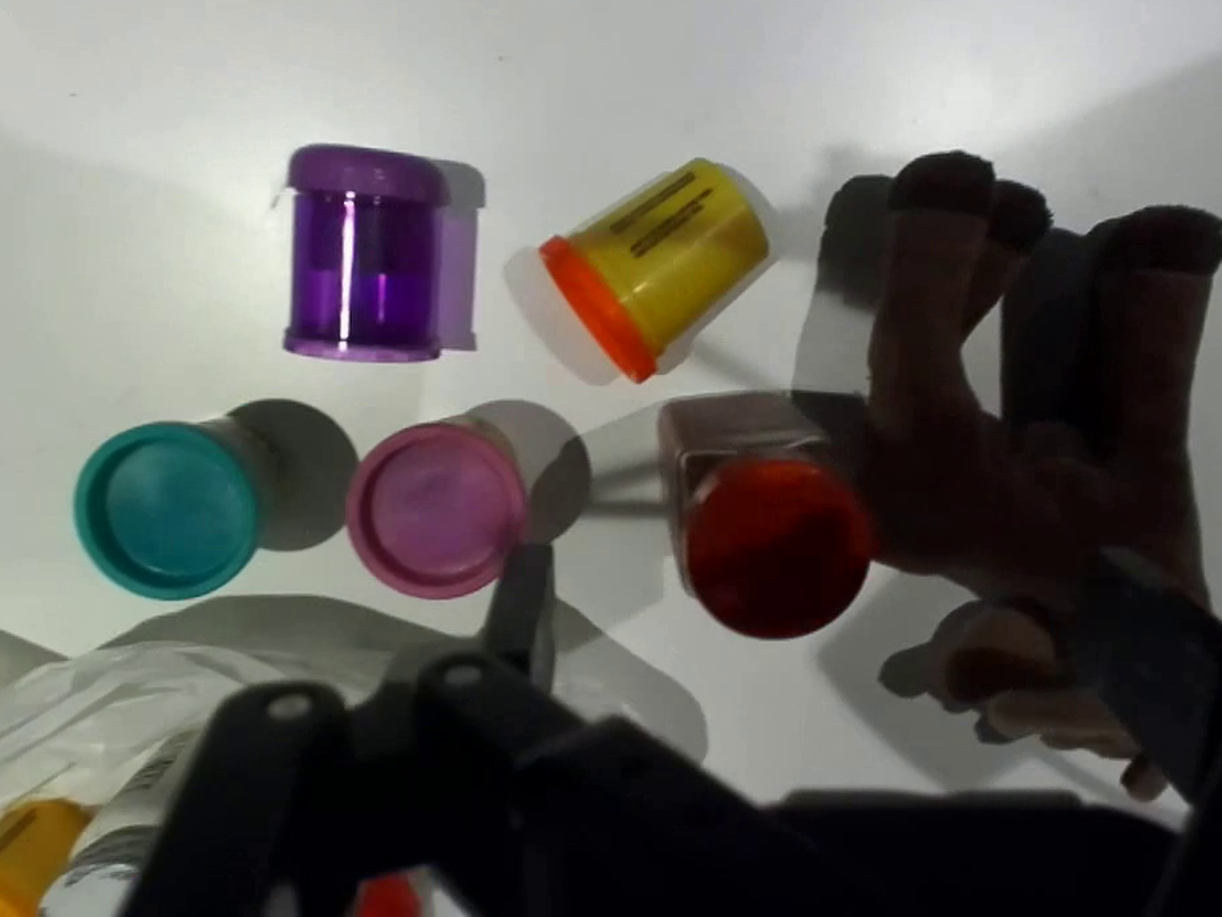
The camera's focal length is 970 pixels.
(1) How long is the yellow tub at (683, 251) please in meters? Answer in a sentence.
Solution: The real-world length of the yellow tub at (683, 251) comes to approximately 0.059 meters.
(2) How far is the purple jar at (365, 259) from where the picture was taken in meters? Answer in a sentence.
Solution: The purple jar at (365, 259) has a depth from the camera of 0.274 meters.
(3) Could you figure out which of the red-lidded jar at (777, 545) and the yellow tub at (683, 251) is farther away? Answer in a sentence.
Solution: Of the red-lidded jar at (777, 545) and the yellow tub at (683, 251), the one farther from the camera is the yellow tub.
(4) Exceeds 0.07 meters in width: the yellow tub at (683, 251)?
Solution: No.
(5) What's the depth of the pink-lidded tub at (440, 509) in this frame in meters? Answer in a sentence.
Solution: The pink-lidded tub at (440, 509) appears at a camera distance of 0.279 meters.
